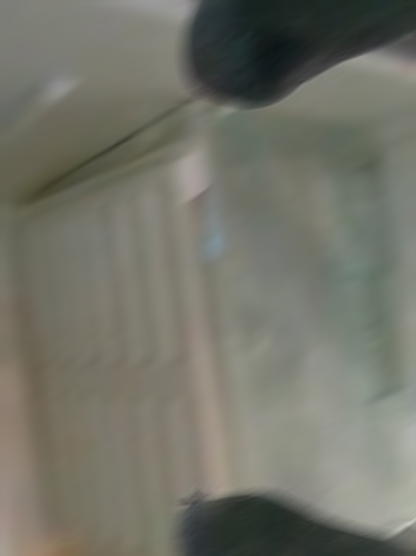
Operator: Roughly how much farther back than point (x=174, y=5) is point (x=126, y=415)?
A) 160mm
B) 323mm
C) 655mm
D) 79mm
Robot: A)
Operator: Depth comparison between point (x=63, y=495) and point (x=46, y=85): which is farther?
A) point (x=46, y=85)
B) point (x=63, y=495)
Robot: B)
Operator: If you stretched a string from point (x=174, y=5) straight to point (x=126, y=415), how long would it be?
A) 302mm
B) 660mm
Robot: A)
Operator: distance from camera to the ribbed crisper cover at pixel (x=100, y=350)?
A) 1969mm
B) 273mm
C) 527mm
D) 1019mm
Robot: C)
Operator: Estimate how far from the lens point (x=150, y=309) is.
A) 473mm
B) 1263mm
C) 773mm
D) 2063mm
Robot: A)
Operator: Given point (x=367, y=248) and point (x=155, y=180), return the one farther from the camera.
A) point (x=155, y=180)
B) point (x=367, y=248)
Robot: B)
